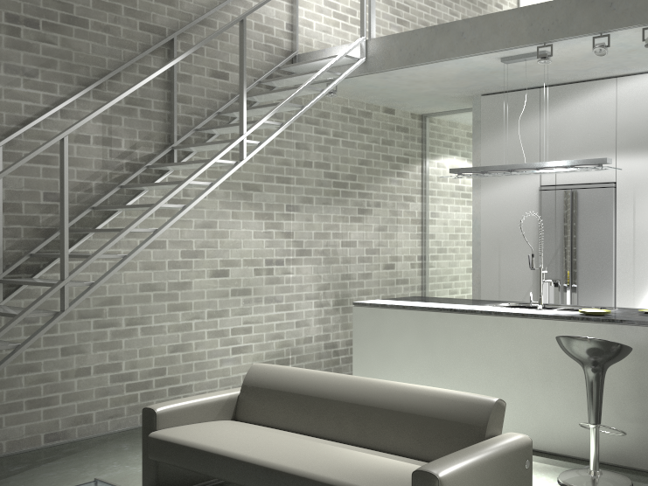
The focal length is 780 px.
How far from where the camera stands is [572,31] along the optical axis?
5622 mm

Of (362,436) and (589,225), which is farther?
(589,225)

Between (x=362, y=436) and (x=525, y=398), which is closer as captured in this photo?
(x=362, y=436)

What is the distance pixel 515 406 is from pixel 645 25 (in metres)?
2.83

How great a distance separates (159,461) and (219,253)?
2677 millimetres

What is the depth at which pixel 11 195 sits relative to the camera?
555 cm

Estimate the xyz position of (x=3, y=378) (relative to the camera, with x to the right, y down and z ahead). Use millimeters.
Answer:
(-2215, 941, 5509)

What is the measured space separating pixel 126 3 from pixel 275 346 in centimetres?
329

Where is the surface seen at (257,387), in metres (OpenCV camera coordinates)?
(-0.41, 0.90, 4.83)

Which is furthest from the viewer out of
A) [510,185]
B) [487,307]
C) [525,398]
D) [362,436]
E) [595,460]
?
[510,185]

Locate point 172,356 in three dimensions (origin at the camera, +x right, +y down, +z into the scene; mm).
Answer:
(-1257, 944, 6548)

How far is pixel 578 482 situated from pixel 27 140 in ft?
14.3

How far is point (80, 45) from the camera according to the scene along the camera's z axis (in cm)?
593

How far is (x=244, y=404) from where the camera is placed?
16.0 feet

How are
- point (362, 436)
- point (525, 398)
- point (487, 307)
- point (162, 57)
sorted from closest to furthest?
point (362, 436) < point (525, 398) < point (487, 307) < point (162, 57)

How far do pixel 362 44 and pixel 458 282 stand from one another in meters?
3.15

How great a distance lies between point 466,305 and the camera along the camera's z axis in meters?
6.12

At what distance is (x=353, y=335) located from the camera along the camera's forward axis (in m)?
6.54

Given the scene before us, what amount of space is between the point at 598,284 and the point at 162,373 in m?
3.94

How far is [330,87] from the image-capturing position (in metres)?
6.60

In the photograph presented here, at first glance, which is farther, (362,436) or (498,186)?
(498,186)

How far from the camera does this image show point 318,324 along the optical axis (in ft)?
25.8

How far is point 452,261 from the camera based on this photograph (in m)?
8.87
